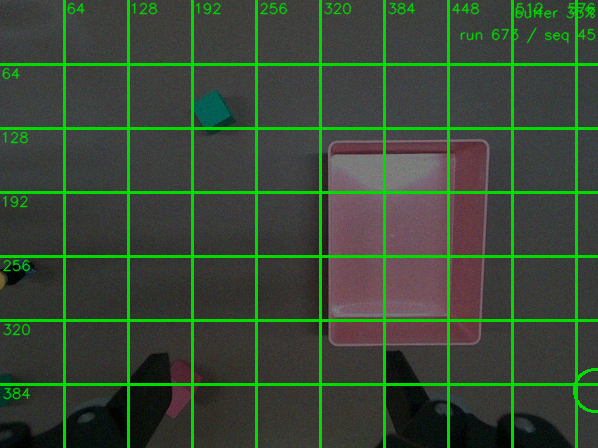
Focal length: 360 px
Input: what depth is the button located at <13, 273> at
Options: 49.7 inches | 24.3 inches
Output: 24.3 inches
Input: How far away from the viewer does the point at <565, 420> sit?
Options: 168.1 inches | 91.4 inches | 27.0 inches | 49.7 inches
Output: 27.0 inches
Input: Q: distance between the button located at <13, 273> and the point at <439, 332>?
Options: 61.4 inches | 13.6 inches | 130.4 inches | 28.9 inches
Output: 28.9 inches
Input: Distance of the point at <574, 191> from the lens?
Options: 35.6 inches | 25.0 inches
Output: 25.0 inches
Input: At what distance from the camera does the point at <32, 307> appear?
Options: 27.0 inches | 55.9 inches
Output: 27.0 inches
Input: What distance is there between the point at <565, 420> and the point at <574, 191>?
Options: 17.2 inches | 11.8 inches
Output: 17.2 inches
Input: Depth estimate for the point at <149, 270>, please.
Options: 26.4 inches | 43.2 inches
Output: 26.4 inches
